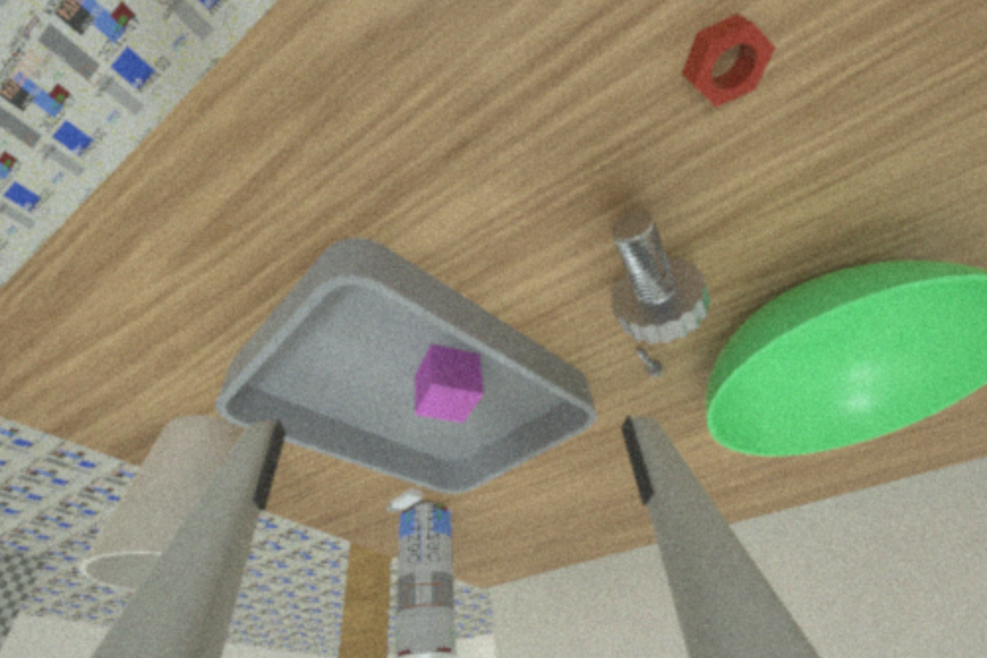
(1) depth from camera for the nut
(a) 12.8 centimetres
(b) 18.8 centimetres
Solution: (b) 18.8 centimetres
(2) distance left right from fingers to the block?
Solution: 0.6 centimetres to the left
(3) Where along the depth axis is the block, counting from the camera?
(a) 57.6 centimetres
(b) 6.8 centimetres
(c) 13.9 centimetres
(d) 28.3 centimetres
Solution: (d) 28.3 centimetres
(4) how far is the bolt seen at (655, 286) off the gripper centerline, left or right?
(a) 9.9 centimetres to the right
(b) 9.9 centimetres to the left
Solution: (a) 9.9 centimetres to the right
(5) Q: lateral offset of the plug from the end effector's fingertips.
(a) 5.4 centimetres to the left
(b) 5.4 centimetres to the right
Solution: (a) 5.4 centimetres to the left
